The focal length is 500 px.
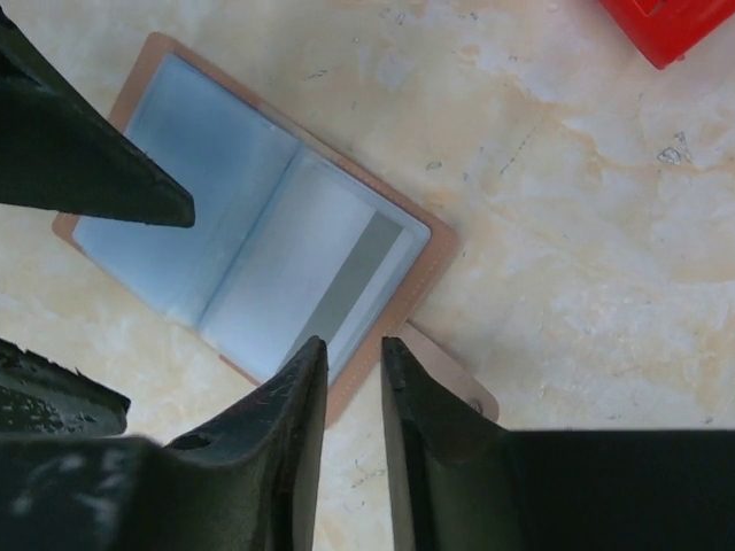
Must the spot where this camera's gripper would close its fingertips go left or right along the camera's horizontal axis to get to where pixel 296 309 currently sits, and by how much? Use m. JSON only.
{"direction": "left", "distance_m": 0.027}

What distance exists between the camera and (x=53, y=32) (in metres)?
0.228

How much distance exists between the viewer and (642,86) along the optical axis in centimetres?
17.9

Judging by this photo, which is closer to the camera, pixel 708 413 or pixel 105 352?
pixel 708 413

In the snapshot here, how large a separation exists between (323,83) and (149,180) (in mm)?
81

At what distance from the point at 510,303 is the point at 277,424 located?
13.6cm

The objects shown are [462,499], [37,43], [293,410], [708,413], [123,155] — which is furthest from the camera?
[37,43]

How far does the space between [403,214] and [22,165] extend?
13.5 cm

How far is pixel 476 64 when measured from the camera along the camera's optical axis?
7.51 inches

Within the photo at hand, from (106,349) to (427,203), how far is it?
0.168 metres

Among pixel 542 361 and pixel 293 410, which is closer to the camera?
pixel 293 410

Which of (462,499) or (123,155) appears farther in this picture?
(123,155)

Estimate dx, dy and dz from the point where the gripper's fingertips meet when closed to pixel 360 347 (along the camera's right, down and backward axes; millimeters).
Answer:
(0, 9, -62)

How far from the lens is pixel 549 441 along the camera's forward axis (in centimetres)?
3.4

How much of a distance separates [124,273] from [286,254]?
76 millimetres

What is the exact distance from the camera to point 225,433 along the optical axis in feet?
0.254

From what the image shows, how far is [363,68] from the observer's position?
200mm

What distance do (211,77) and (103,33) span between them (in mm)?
57

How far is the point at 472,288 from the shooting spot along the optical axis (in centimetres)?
19.9

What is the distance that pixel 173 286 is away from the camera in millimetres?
217

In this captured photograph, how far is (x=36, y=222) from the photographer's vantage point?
0.787ft

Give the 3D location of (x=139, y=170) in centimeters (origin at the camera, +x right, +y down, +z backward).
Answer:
(-7.7, -3.5, -16.6)

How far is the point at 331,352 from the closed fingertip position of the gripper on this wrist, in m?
0.066

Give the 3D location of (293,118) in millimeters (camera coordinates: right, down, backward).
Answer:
(-31, -66, -208)

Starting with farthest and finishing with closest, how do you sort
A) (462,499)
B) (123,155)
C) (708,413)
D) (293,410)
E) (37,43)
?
(37,43), (708,413), (123,155), (293,410), (462,499)

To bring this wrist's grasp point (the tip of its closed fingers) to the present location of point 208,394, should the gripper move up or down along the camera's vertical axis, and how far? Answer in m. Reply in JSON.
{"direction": "down", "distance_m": 0.034}

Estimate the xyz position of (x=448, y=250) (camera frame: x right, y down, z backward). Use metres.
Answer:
(0.033, -0.010, -0.200)
